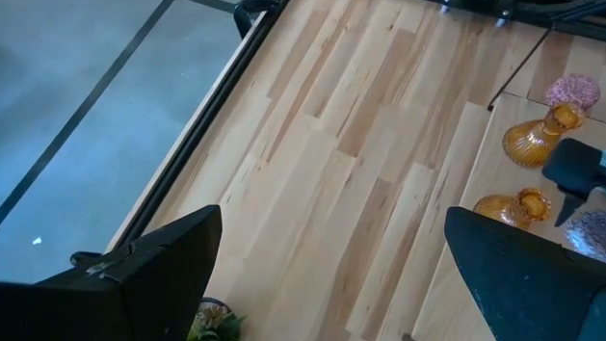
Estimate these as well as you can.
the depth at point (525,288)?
That's 7.3 cm.
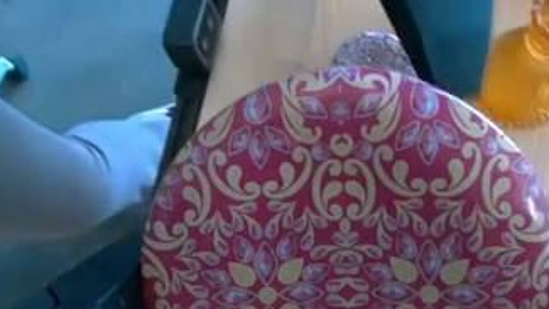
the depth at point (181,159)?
That's 8.1 cm.
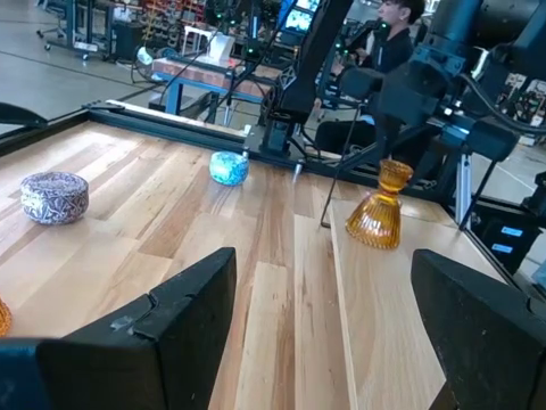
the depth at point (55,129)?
That's 63.1 cm.
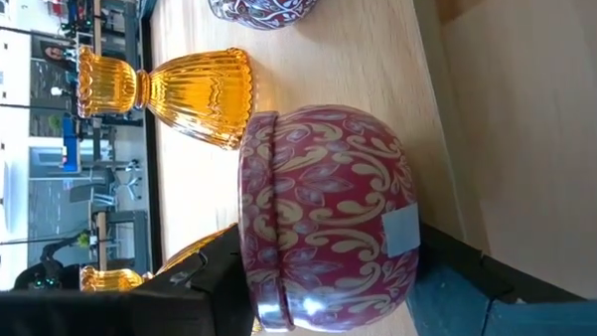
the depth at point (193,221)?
That's 44.8 cm.
